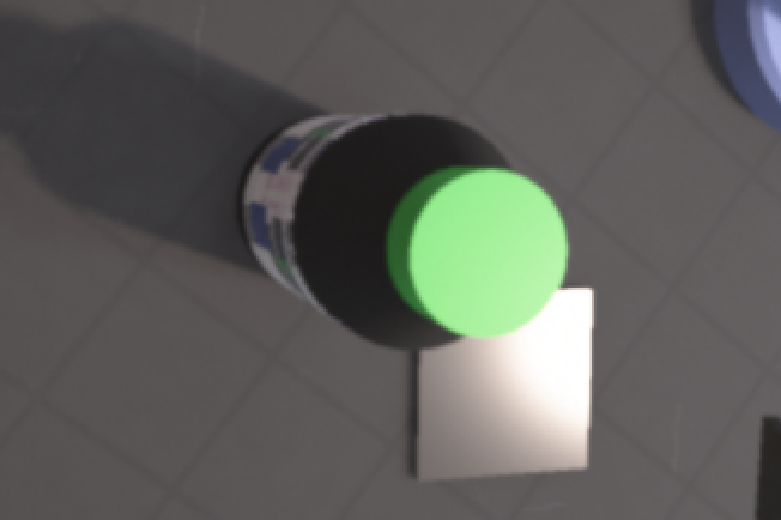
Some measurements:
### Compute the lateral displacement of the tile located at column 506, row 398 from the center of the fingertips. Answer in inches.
right: 2.0 inches

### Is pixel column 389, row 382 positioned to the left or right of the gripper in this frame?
right

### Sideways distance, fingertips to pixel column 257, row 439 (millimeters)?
left: 25 millimeters

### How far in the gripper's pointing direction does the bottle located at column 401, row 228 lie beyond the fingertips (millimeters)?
about 54 millimeters

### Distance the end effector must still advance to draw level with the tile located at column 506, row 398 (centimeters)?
about 16.9 centimeters

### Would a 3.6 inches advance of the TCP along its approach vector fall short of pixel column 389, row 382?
yes

